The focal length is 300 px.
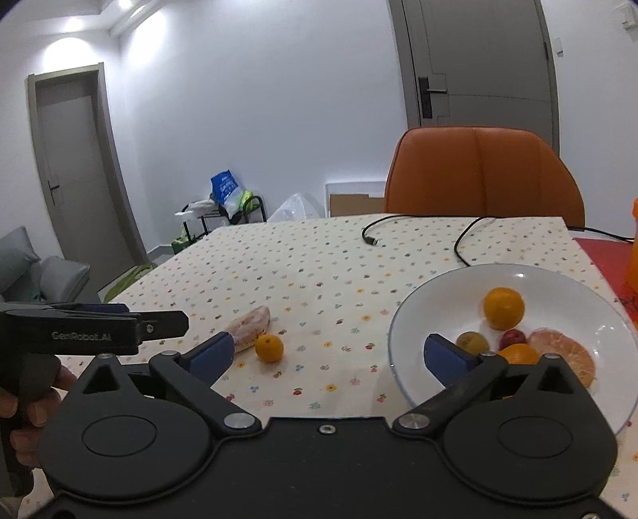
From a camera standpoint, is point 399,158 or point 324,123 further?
point 324,123

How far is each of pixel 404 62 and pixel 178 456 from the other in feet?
5.693

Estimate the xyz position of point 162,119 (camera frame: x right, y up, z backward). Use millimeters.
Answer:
(-1336, 1171, -1938)

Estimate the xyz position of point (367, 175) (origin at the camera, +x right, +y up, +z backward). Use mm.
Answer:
(235, 521, -1689)

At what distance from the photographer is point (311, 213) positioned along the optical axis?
1.757 m

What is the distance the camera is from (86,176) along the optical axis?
74.25 inches

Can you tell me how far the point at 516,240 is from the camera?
37.2 centimetres

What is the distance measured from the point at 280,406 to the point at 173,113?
7.932 ft

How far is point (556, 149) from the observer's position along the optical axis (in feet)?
3.951

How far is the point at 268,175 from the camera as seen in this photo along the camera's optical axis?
189.4 cm

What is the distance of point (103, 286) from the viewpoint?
7.067 feet

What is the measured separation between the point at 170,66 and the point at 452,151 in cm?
225.7

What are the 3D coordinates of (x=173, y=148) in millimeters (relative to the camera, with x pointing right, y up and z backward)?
(-1242, 928, -2035)

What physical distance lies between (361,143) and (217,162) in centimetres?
105.1

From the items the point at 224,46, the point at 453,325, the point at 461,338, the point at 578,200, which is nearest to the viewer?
the point at 461,338

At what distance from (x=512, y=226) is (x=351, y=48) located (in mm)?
1488

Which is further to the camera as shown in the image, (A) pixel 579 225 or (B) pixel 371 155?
(B) pixel 371 155

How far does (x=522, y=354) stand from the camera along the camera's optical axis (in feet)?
0.514

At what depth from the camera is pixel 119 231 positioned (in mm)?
2298

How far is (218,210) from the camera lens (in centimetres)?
202.0

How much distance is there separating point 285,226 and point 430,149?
34.1 centimetres

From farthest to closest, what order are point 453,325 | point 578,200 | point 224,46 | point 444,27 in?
point 224,46
point 444,27
point 578,200
point 453,325

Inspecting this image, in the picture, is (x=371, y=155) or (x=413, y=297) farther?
(x=371, y=155)
